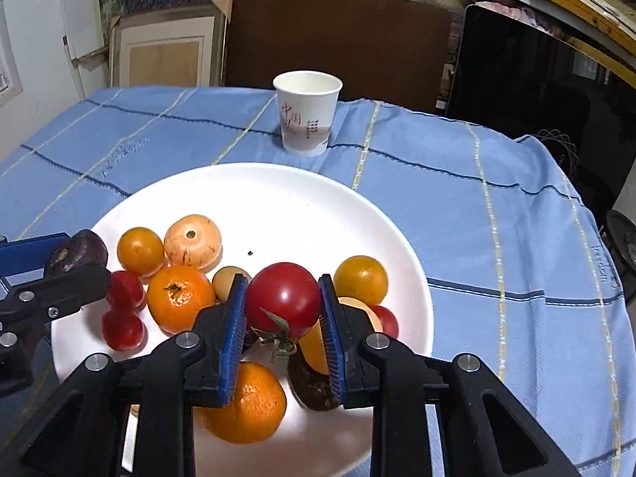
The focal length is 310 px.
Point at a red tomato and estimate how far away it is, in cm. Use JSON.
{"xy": [284, 300], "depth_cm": 10.2}
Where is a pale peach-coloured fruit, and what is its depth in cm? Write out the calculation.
Position in the image: (193, 241)
Opposite edges: (164, 236), (223, 247)
Apparent size = sqrt((223 - 164)^2 + (247 - 236)^2) = 60 px
Actual size ≈ 4.4 cm
Depth = focal length * actual size / apparent size = 310 * 4.4 / 60 = 22.7 cm
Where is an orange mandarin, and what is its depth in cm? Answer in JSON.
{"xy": [177, 305], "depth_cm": 16.6}
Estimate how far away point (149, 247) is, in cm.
19.9
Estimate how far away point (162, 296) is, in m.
0.168
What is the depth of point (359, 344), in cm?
7.7
